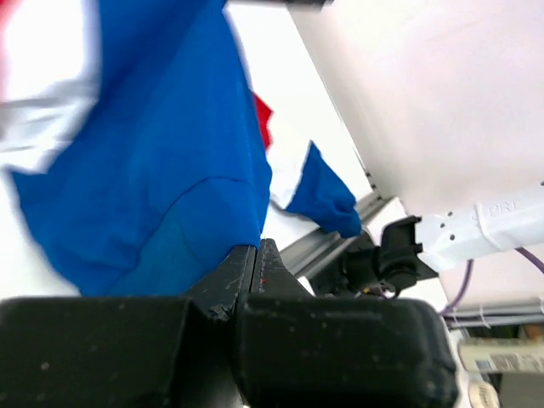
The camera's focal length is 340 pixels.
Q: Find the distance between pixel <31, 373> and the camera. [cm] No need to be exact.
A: 3 cm.
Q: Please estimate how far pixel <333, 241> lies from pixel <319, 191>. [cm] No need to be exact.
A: 10 cm.
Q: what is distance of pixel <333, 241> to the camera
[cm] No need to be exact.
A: 56 cm.
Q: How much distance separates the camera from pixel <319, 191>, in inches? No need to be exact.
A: 20 in.
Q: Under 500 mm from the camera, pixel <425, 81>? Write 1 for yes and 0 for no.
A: 0
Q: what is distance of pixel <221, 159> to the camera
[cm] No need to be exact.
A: 17 cm.
